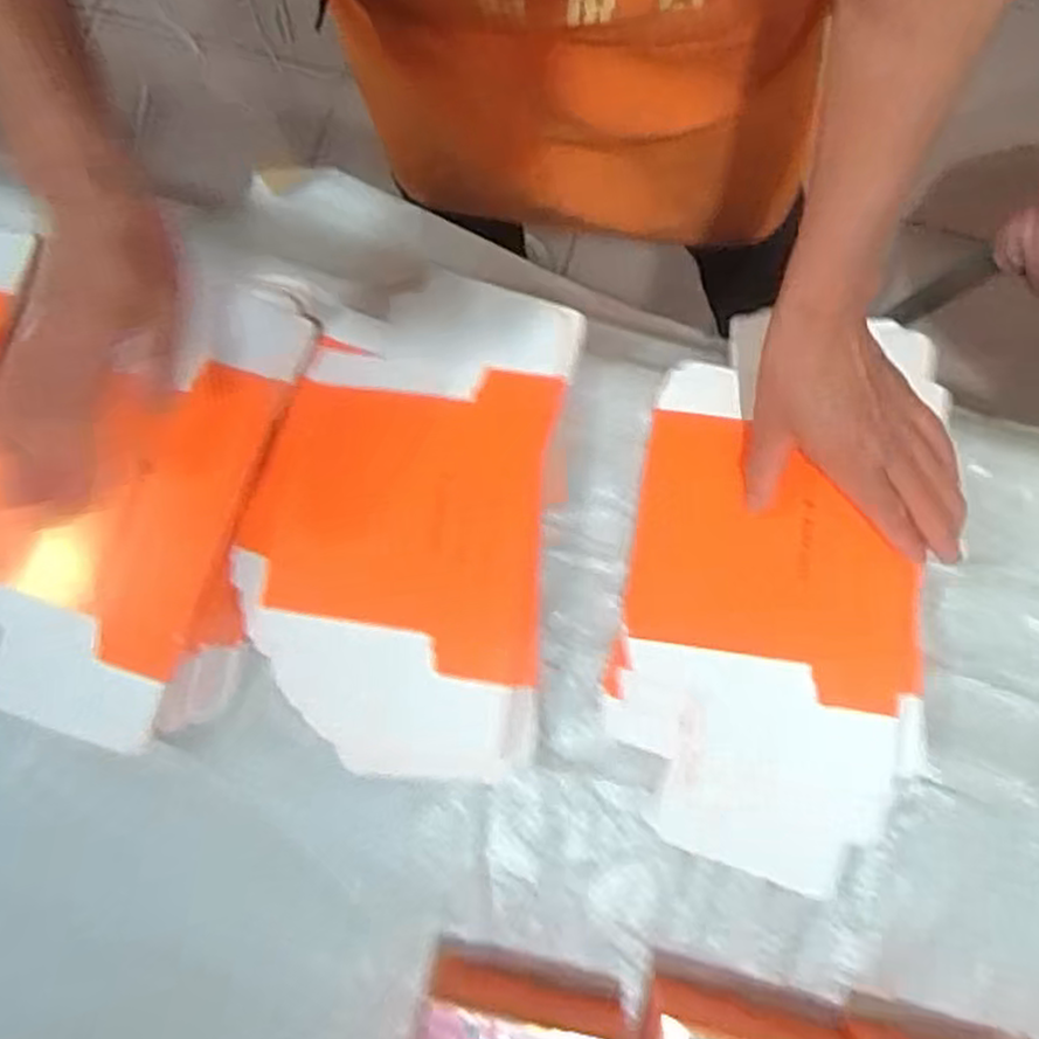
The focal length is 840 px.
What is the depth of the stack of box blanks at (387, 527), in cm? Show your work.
Edges: (437, 270), (377, 777)
Physical span ≈ 28.1 cm
Span in pixels = √((437 - 377)² + (777 - 270)²) = 511 px
Distance = focal length × physical span / span in pixels = 840 × 28.1 / 511 = 46.2 cm
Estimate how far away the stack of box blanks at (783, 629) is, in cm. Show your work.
Edges: (736, 372), (653, 829)
Physical span ≈ 25.5 cm
Span in pixels = √((736 - 653)² + (829 - 372)²) = 464 px
Distance = focal length × physical span / span in pixels = 840 × 25.5 / 464 = 46.2 cm
